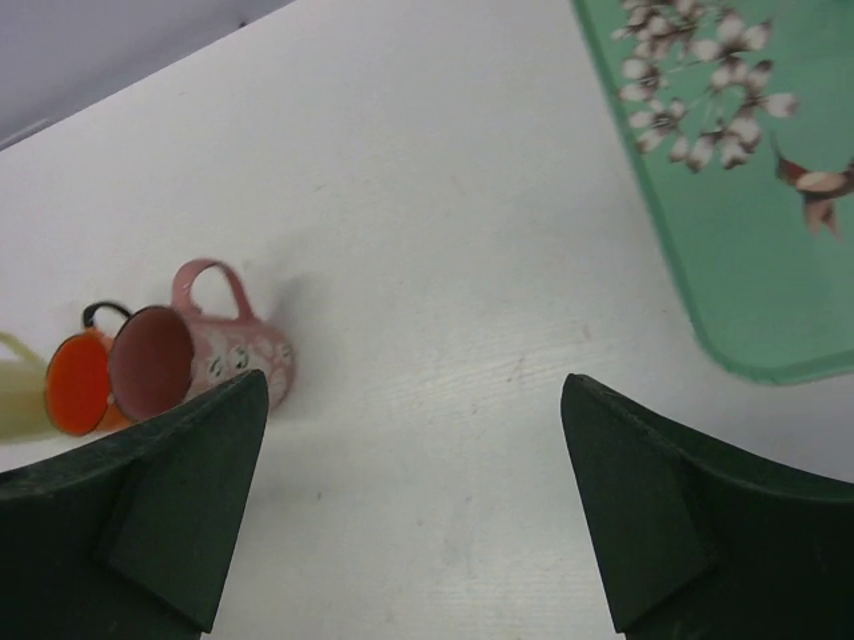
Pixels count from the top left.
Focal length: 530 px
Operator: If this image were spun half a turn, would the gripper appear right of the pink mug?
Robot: no
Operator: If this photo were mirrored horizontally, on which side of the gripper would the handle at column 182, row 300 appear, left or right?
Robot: right
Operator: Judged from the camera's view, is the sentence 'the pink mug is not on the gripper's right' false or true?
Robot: true
